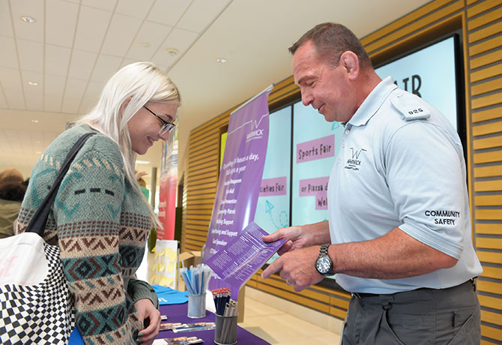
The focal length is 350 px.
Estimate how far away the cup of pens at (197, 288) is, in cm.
170.9
